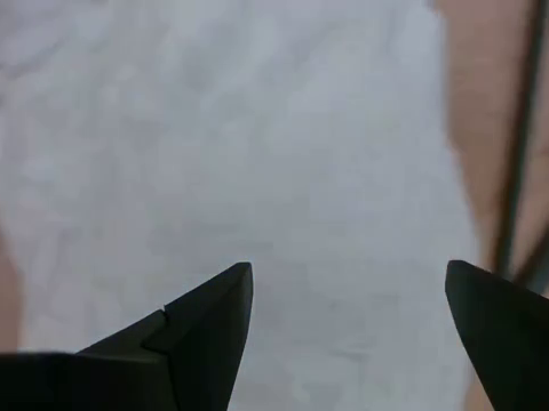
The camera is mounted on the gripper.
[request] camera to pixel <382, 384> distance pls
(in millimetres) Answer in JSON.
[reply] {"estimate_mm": 228}
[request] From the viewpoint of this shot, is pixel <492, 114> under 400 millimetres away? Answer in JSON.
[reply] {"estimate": true}
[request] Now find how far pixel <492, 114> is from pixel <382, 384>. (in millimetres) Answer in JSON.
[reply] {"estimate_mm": 187}
